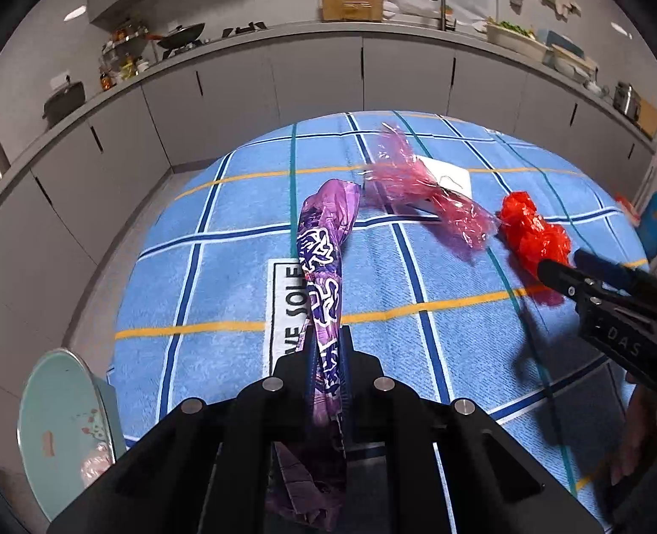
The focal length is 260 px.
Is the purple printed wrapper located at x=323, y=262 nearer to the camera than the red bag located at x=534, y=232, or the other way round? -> the purple printed wrapper
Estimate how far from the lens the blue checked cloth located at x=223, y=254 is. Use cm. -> approx. 18.6 cm
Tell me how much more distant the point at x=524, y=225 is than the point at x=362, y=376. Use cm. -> approx. 8.0 cm
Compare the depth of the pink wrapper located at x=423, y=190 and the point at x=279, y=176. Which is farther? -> the point at x=279, y=176
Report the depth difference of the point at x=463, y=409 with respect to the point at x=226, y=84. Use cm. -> approx. -96.9 cm
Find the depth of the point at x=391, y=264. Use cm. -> approx. 17.9 cm
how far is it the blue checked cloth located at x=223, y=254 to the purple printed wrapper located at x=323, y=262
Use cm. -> approx. 9.2 cm
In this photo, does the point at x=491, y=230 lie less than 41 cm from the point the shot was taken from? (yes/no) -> yes
